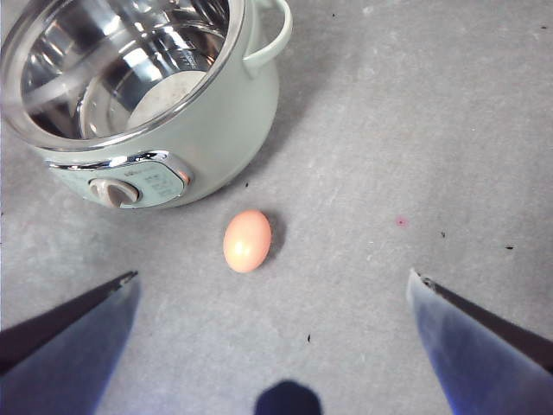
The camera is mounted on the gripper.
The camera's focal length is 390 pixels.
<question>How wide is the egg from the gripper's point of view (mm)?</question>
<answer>42 millimeters</answer>
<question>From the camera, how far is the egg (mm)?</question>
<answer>342 millimeters</answer>
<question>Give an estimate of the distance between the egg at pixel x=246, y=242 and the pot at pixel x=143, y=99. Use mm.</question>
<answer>230 millimeters</answer>
